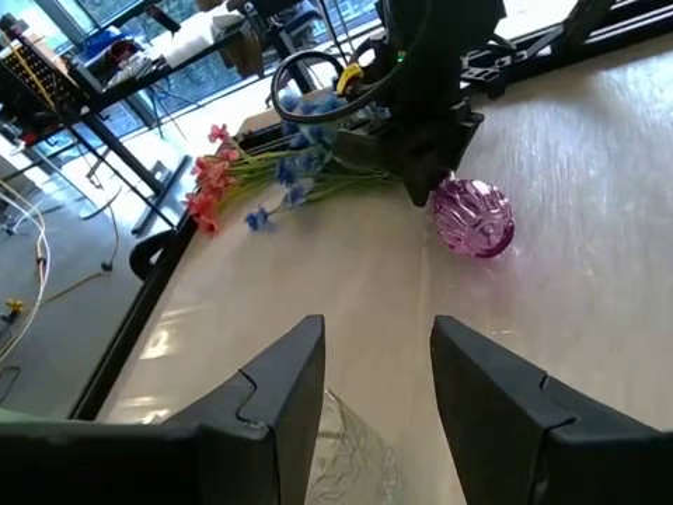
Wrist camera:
the point at (582,46) or the point at (457,344) in front - The point at (457,344).
closest between the point at (447,333) and the point at (411,83) - The point at (447,333).
the point at (583,114) vs the point at (281,192) farther - The point at (281,192).
depth of the point at (404,274) - 41cm.
